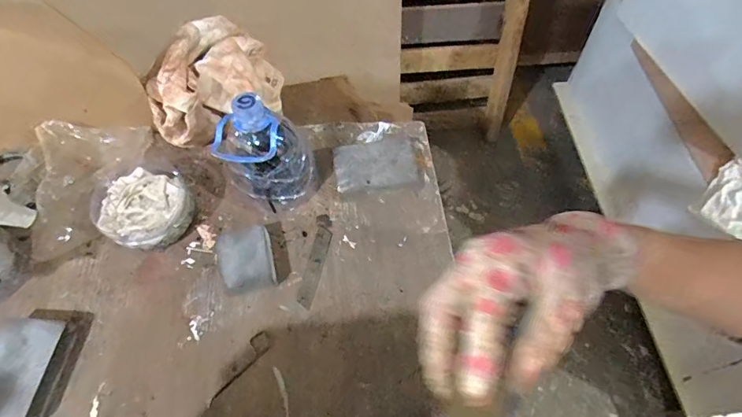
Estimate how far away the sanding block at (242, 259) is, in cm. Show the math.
Edges: (238, 229), (253, 290)
Real size ≈ 6.9 cm
Apparent size = √((253 − 238)² + (290 − 229)²) = 63 px
Focal length ≈ 450 px
Distance = focal length × real size / apparent size = 450 × 6.9 / 63 = 49.3 cm
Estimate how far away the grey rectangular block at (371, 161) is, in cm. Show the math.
Edges: (334, 172), (416, 157)
Real size ≈ 10.3 cm
Apparent size = √((416 − 334)² + (172 − 157)²) = 83 px
Distance = focal length × real size / apparent size = 450 × 10.3 / 83 = 55.8 cm
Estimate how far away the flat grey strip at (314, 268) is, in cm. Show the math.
Edges: (327, 216), (303, 307)
Real size ≈ 10.6 cm
Apparent size = √((327 − 303)² + (307 − 216)²) = 94 px
Distance = focal length × real size / apparent size = 450 × 10.6 / 94 = 50.7 cm
